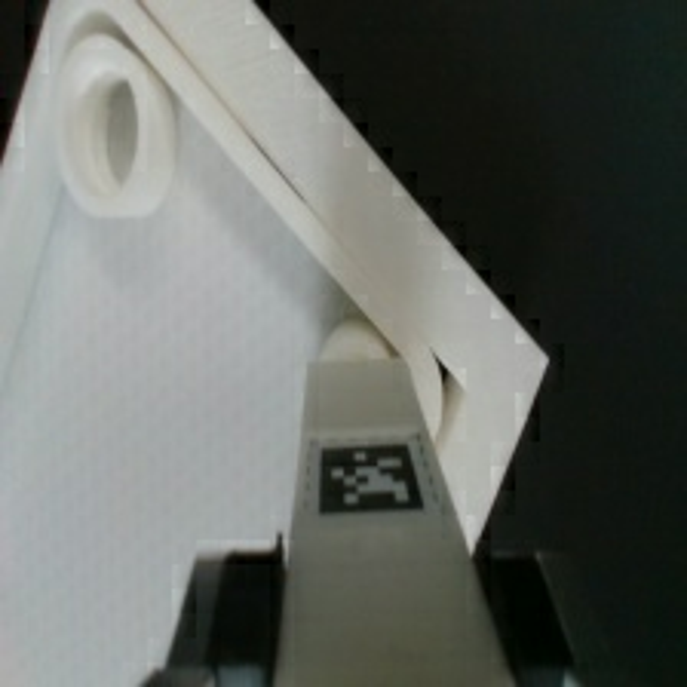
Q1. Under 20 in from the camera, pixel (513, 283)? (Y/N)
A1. Y

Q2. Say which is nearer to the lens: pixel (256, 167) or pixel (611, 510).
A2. pixel (256, 167)

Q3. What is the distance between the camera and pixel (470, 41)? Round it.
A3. approx. 7 in

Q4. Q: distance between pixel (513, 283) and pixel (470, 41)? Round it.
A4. approx. 2 in

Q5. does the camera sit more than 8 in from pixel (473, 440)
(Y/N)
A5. N

